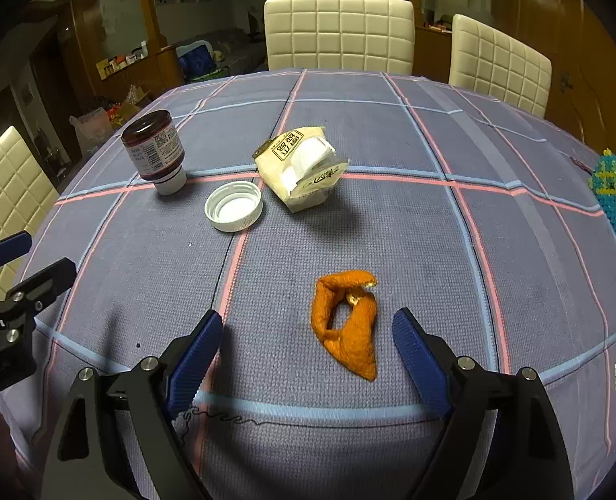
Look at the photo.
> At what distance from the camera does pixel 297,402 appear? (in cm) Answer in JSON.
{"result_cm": 9.7}
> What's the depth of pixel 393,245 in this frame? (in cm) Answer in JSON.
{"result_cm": 14.5}
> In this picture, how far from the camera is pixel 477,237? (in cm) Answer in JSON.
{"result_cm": 14.6}
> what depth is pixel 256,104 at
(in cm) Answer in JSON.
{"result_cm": 29.0}
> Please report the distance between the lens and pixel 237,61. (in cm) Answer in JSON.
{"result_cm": 249.4}
